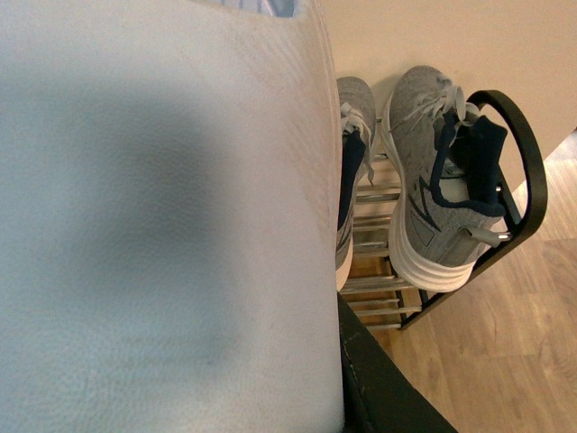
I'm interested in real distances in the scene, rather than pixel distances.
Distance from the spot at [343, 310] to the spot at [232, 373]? Roughly 3.0 cm.
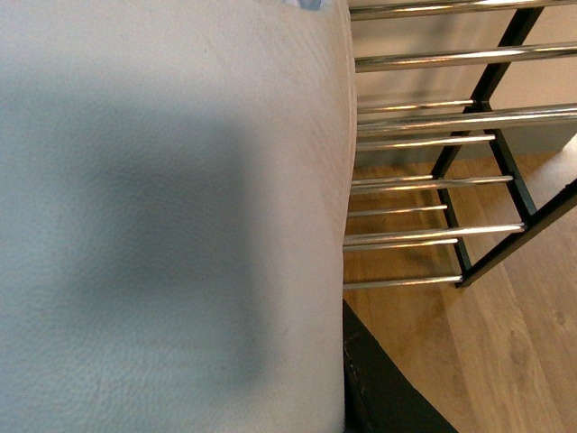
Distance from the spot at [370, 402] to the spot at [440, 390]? Roughly 52.8 cm.
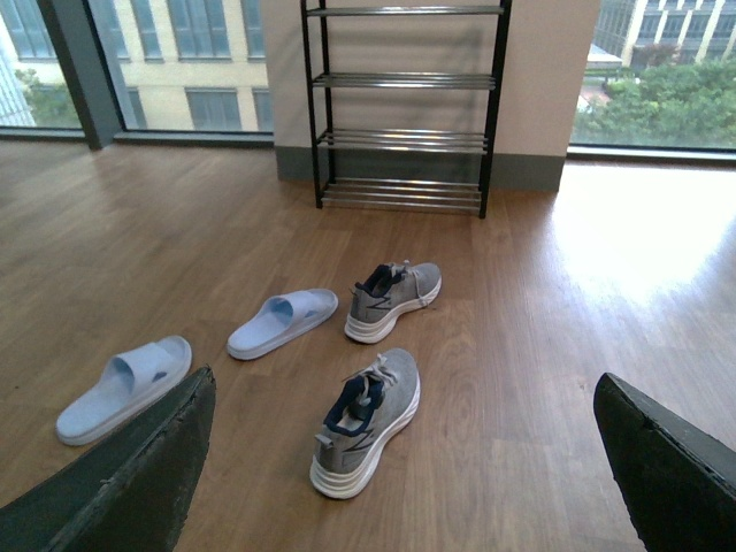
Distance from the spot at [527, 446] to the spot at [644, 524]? Roughly 65.3 cm.
